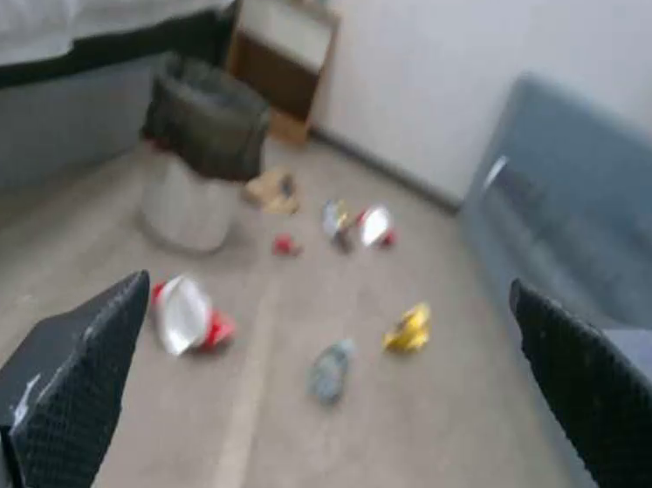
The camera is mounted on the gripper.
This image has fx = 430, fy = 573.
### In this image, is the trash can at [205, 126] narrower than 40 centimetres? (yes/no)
Yes.

